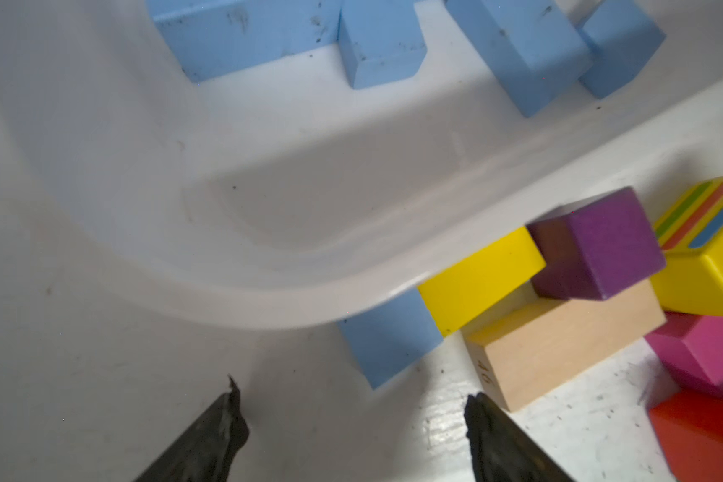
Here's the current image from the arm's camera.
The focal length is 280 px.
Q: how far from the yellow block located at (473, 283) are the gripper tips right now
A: 6.0 centimetres
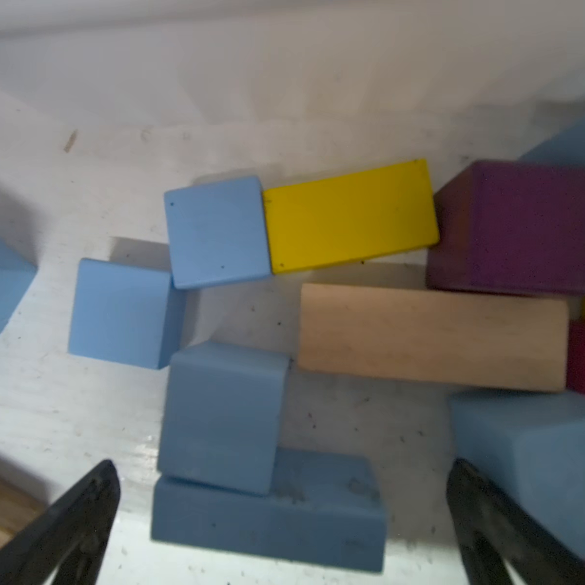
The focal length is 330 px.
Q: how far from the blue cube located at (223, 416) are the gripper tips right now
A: 2.8 centimetres
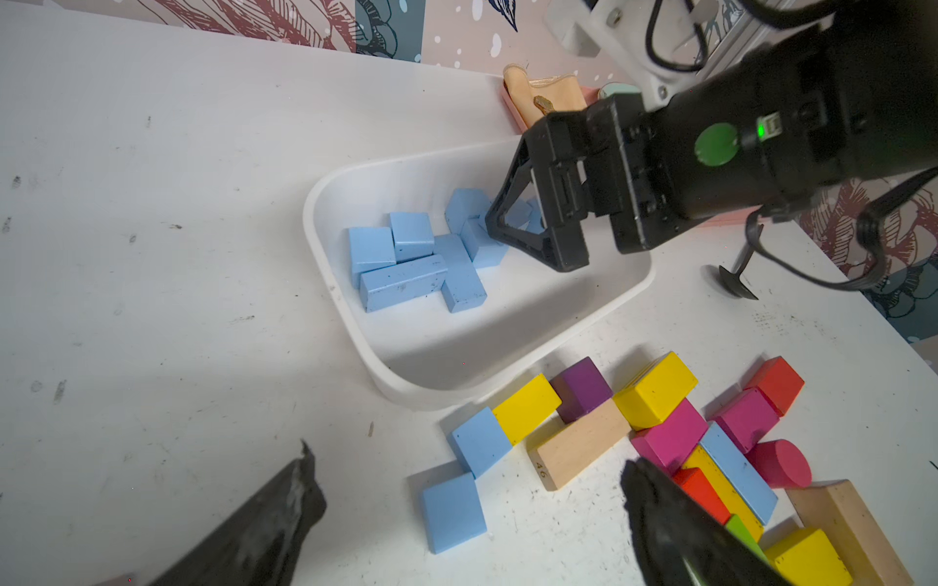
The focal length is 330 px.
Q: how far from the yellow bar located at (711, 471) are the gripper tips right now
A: 23.7 centimetres
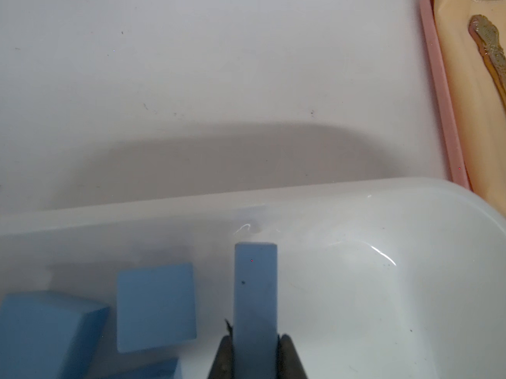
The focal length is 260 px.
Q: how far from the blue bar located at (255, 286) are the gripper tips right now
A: 2.7 centimetres
